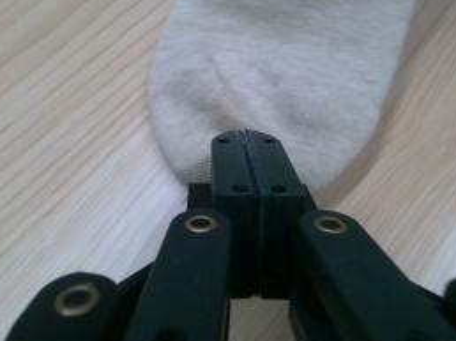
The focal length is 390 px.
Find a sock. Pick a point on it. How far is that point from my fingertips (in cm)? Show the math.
Where the fingertips would meet: pixel (237, 167), depth ≈ 11.4 cm
Sock: pixel (278, 48), depth ≈ 12.2 cm
Ahead = object depth - fingertip depth = 12.2 - 11.4 = 0.8 cm
Right of the fingertips ≈ 1.4 cm
Down from the fingertips ≈ -3.7 cm
Distance = √(ahead² + right² + down²) = √(0.8² + 1.4² + (-3.7)²) = 4.0 cm
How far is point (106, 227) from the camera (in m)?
0.115
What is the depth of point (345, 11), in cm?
12.6
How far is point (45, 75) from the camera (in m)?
0.148
